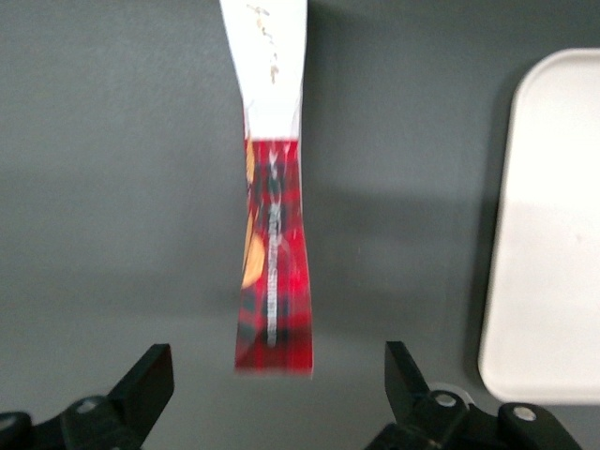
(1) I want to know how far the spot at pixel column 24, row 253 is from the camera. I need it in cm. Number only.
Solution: 27.3
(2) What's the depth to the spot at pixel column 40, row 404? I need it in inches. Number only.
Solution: 12.0
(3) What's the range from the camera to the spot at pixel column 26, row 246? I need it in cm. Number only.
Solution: 27.2
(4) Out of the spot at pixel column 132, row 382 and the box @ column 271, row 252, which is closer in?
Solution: spot at pixel column 132, row 382
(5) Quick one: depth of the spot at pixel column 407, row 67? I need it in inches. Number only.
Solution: 9.7
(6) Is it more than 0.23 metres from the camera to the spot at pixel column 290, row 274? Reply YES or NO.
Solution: NO
